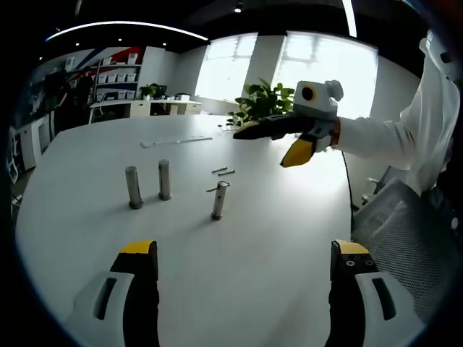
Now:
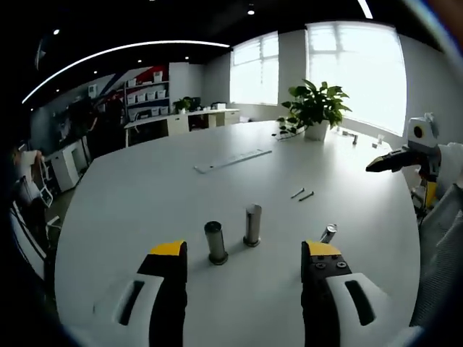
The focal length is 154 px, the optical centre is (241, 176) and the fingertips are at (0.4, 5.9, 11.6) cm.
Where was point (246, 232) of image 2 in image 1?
[159, 185]
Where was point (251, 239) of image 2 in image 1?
[163, 193]
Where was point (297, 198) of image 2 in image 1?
[217, 173]
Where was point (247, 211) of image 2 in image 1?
[159, 163]
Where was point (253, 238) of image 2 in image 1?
[165, 192]
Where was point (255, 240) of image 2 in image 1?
[167, 194]
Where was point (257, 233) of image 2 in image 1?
[167, 186]
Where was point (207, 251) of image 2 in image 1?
[128, 200]
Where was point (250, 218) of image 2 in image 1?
[161, 170]
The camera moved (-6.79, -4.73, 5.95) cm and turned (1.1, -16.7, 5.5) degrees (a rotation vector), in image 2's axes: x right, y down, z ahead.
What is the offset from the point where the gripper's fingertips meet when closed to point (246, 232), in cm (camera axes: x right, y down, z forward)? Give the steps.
Same point in image 1: (159, 185)
Lens distortion: small
Corrected for the turn = (159, 185) rotated by (-1.1, 16.7, -5.5) degrees = (211, 192)
Parallax in y = 192 - 232 = -40 px
Pixels from centre = 192 - 176 = 16 px
Depth = (focal length * move down - pixels from centre * move ahead) / parallax = (154 * (-4.73) - 16 * 5.95) / (-40) = (-728.42 - 95.2) / (-40) = -823.62 / (-40) = 20.6 cm
Right of the camera: about 0.7 cm
Down from the camera: about 7.8 cm
From the fingertips = (right, down, depth) - fingertips = (0.7, 7.8, 20.6) - (0.4, 5.9, 11.6) = (0.3, 1.9, 9.0) cm
If I closed now, would that point be between the fingertips? no
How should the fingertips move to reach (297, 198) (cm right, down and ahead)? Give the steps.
Same point in image 1: (217, 173)
Lens distortion: too large to triangulate
Estimated depth: about 30.9 cm
Right of the camera: about 12.0 cm
Down from the camera: about 4.6 cm
From the fingertips = (right, down, depth) - fingertips = (12.0, 4.6, 30.9) - (0.4, 5.9, 11.6) = (11.6, -1.3, 19.3) cm
If I closed now, would that point be between the fingertips? no
